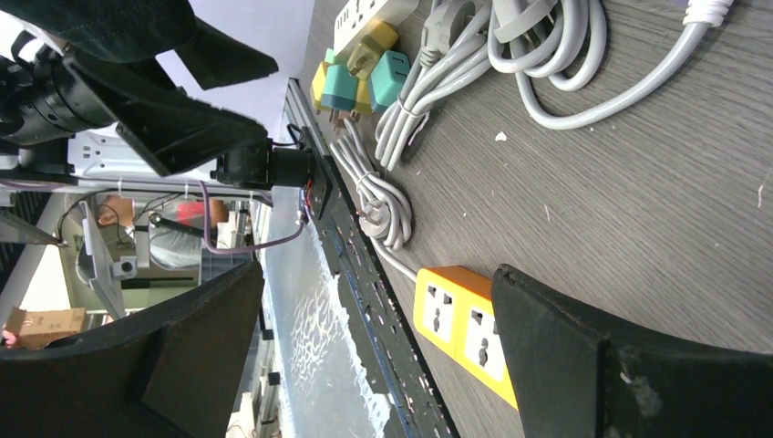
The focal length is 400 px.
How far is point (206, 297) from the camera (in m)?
0.106
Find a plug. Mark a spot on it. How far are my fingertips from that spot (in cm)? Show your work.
Where the fingertips would meet: pixel (373, 272), depth ≈ 14.9 cm
Plug: pixel (374, 214), depth ≈ 36.7 cm
Ahead = object depth − fingertip depth = 36.7 − 14.9 = 21.8 cm
Right of the fingertips ≈ -0.4 cm
Down from the fingertips ≈ -2.6 cm
Distance = √(ahead² + right² + down²) = √(21.8² + (-0.4)² + (-2.6)²) = 22.0 cm
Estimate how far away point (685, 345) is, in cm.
7.2
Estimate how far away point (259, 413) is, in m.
0.934
